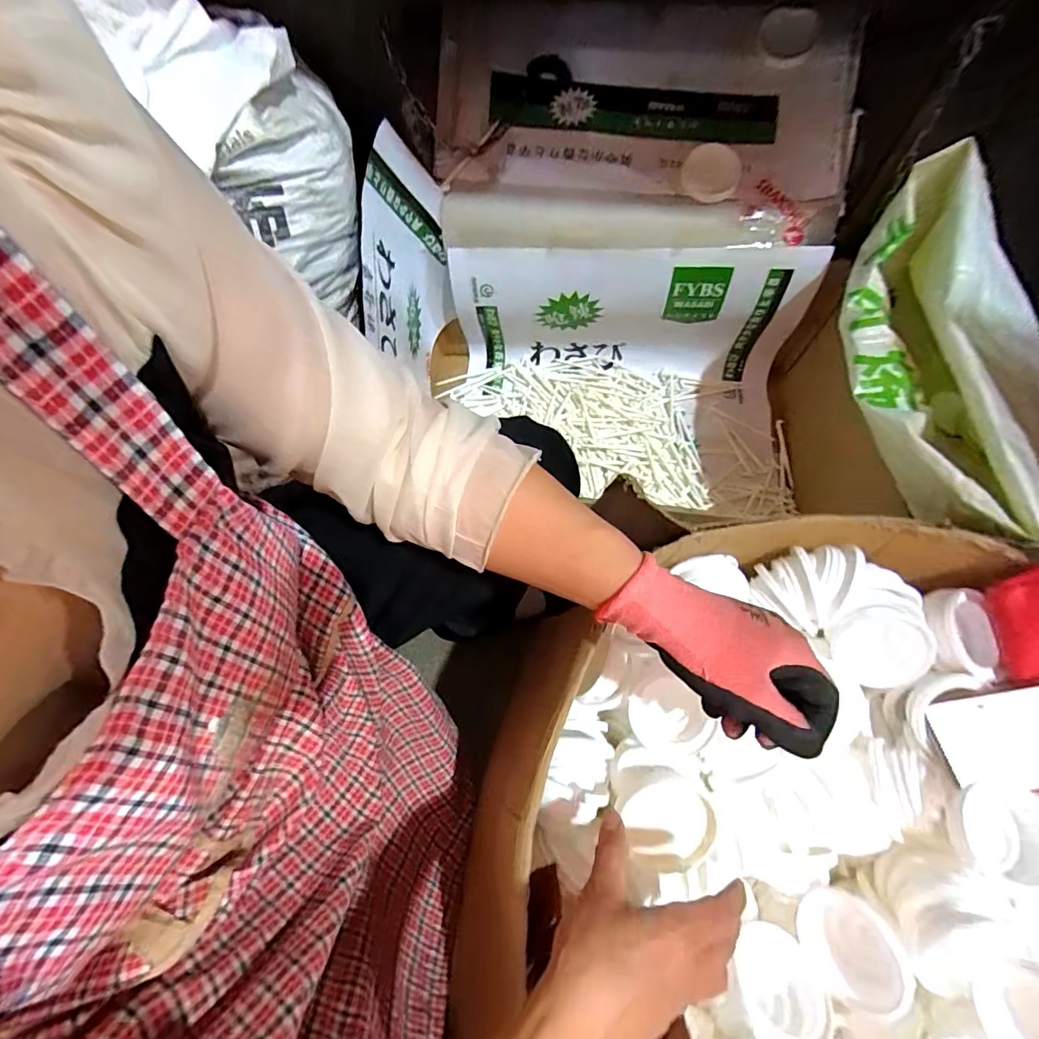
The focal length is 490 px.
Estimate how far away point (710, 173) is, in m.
0.712
